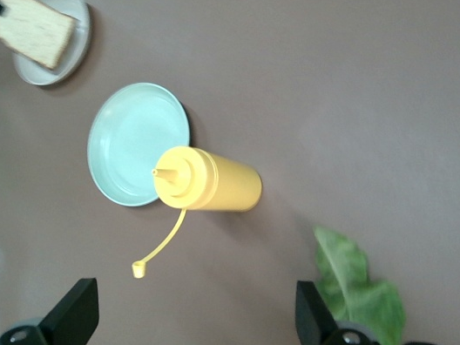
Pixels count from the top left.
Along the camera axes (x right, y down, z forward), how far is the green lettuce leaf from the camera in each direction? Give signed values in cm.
14.9, 15.0, 37.8
